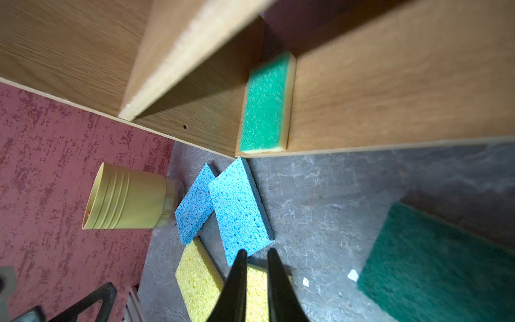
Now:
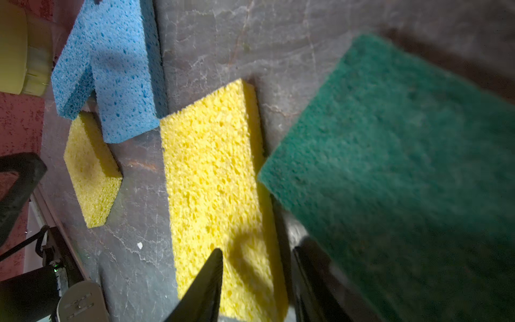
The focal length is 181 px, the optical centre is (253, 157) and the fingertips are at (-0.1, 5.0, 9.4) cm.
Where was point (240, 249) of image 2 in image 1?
out of view
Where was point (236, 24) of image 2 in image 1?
[309, 182]
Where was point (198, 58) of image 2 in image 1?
[286, 201]
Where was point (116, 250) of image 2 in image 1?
out of view
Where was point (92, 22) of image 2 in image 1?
[214, 187]
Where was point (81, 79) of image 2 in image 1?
[200, 217]
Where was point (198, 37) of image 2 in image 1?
[284, 189]
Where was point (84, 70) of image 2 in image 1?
[203, 212]
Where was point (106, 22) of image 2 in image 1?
[224, 185]
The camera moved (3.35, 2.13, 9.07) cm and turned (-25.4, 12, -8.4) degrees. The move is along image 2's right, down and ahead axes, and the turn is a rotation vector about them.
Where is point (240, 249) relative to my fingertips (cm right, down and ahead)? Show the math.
In image 1: out of view, so can't triangulate
Depth by eye ~ 9.7 cm
Right of the camera ~ -0.7 cm
Down from the camera ~ 4.7 cm
From the fingertips = (right, down, depth) - fingertips = (-0.7, 4.7, 9.7) - (-0.1, 5.0, 9.4) = (-0.6, -0.3, 0.3) cm
Between the fingers? yes
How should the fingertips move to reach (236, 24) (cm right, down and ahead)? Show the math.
In image 1: (309, 182)
Lens distortion: small, but non-square pixels can throw off triangulation
Depth by eye ~ 11.8 cm
Right of the camera ~ -1.1 cm
Down from the camera ~ -8.1 cm
From the fingertips = (right, down, depth) - fingertips = (-1.1, -8.1, 11.8) - (-0.1, 5.0, 9.4) = (-1.0, -13.1, 2.4) cm
Between the fingers? no
